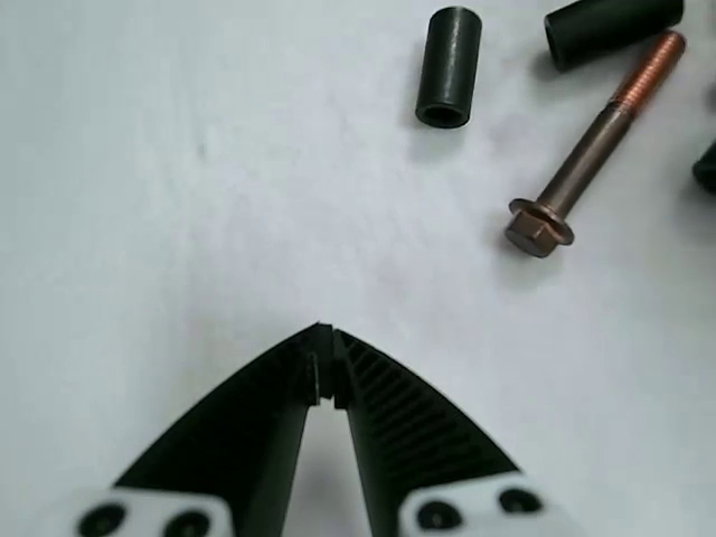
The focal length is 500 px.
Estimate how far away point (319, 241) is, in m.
0.177
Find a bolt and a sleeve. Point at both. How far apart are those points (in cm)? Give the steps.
Bolt: pixel (587, 151), depth ≈ 14.2 cm
Sleeve: pixel (449, 67), depth ≈ 15.4 cm
Difference in the image plane ≈ 4.6 cm
Depth difference = 15.4 − 14.2 = 1.2 cm
Straight-line distance = √(difference in the image plane² + depth difference²) = √(4.6² + 1.2²) = 4.8 cm
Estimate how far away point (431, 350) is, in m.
0.155
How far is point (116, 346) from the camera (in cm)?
19.8
